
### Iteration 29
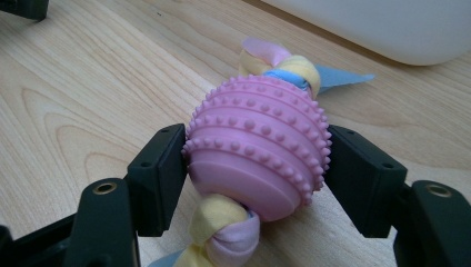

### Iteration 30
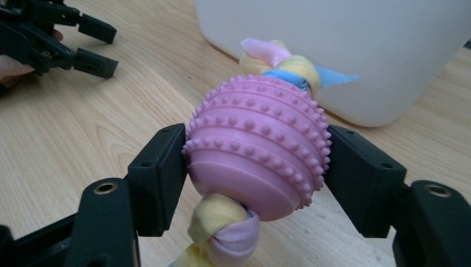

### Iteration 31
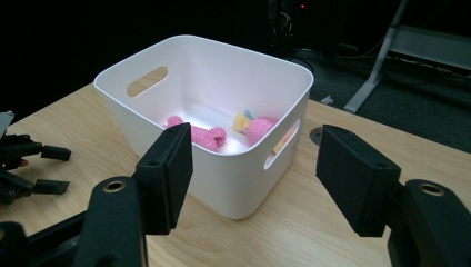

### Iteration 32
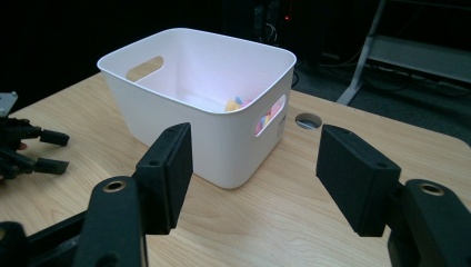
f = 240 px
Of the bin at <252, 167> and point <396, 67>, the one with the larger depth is point <396, 67>.
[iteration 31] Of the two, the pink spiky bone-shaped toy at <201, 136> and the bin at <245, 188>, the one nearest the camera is the bin.
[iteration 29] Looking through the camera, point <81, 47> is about 6.9 inches away.
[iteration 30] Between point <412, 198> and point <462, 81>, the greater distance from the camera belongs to point <462, 81>.
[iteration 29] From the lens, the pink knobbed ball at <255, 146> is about 2.8 inches away.
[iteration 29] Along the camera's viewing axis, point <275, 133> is 2.9 inches out.
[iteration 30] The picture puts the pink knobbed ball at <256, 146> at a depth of 3.0 inches.
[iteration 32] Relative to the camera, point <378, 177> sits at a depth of 2.8 inches.
